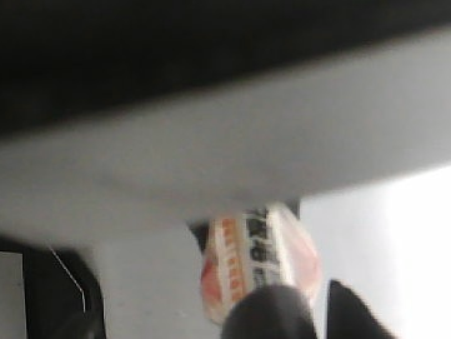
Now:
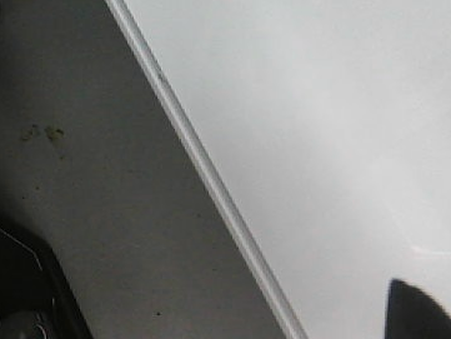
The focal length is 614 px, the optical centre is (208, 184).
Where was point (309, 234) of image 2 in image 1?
out of view
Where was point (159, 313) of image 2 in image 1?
out of view
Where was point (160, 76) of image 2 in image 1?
hidden
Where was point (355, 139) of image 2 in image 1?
out of view
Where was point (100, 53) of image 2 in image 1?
hidden
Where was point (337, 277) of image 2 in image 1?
out of view
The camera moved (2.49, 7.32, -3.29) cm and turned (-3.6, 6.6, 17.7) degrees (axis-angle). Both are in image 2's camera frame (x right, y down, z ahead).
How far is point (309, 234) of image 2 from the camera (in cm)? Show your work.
Match in image 1: out of view, so can't triangulate
Depth by eye ≈ 39.7 cm
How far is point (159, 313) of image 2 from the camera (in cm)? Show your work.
Match in image 1: out of view, so can't triangulate
Depth by eye ≈ 108.7 cm
